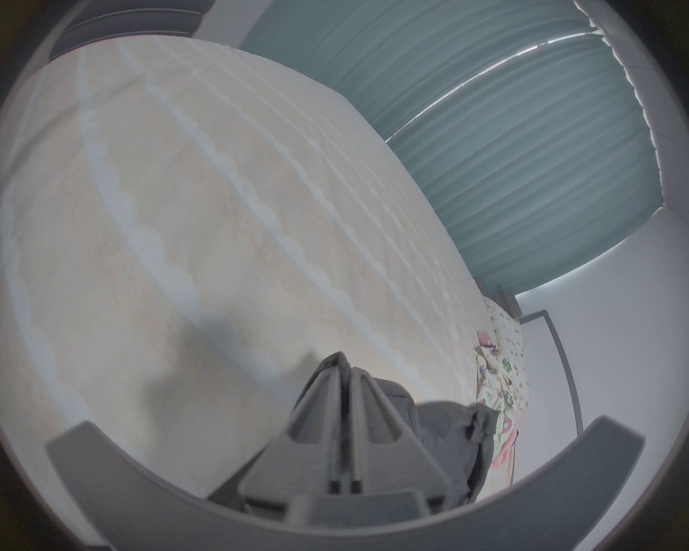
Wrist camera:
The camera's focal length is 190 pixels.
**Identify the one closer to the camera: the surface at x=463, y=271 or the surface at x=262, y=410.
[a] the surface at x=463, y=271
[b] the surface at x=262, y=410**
[b] the surface at x=262, y=410

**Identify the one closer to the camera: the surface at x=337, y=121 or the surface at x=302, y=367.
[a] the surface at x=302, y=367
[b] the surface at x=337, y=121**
[a] the surface at x=302, y=367

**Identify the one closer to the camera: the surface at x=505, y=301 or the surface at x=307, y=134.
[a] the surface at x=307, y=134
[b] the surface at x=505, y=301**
[a] the surface at x=307, y=134

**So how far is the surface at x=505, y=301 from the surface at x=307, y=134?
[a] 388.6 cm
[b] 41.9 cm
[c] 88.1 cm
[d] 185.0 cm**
[d] 185.0 cm

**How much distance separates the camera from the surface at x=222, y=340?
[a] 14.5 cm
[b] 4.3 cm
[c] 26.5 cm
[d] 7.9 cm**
[d] 7.9 cm

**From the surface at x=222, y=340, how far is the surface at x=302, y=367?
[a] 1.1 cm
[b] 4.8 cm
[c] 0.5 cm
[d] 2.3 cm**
[b] 4.8 cm

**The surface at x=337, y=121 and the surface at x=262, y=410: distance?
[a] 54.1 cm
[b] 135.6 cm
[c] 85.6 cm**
[a] 54.1 cm

